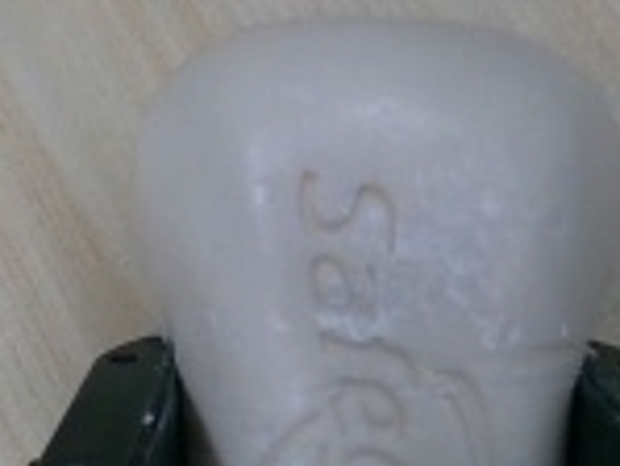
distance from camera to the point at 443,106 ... 78 millimetres
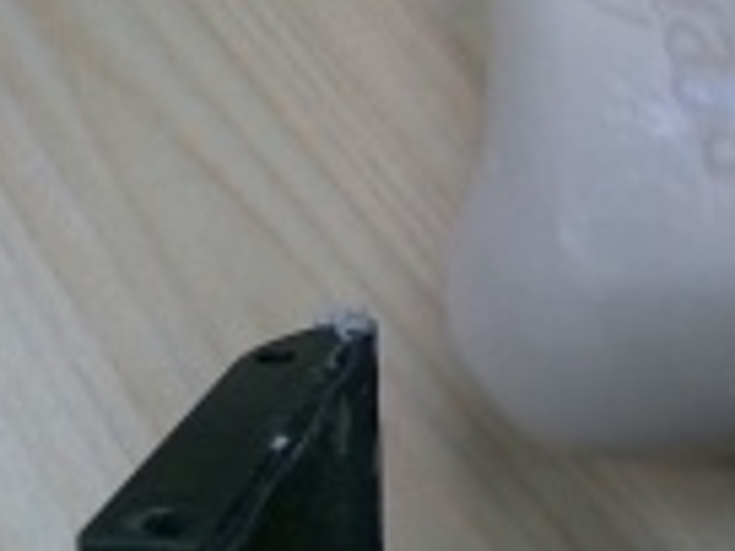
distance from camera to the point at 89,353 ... 144 millimetres
